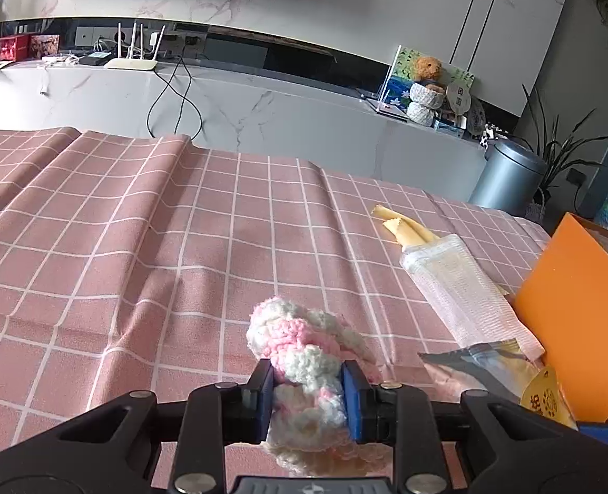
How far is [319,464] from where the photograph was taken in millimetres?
134

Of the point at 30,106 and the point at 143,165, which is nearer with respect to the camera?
the point at 143,165

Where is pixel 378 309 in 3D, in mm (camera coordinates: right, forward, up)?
(61, 318, -52)

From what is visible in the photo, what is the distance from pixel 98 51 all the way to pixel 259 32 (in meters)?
0.700

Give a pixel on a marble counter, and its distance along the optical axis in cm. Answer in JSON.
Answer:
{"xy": [257, 108], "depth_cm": 141.8}

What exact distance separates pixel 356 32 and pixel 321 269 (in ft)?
4.973

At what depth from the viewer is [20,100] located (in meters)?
1.224

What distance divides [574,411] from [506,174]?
54.61 inches

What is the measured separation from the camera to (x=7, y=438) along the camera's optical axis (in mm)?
147

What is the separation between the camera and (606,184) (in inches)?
78.95

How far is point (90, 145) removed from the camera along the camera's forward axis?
0.442m

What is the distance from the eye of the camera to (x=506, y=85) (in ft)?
5.447

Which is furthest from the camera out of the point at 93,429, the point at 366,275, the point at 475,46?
the point at 475,46

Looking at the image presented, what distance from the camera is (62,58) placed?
1297mm

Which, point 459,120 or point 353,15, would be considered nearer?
point 353,15

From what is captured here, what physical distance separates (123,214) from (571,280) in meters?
0.412

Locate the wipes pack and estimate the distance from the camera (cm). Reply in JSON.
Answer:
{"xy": [495, 366], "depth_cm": 18.2}

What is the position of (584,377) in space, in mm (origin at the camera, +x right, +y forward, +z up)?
(239, 258, -106)

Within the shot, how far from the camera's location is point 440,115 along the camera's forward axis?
1.615 m

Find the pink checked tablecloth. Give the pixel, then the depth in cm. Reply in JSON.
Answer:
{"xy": [99, 251], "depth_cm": 28.7}
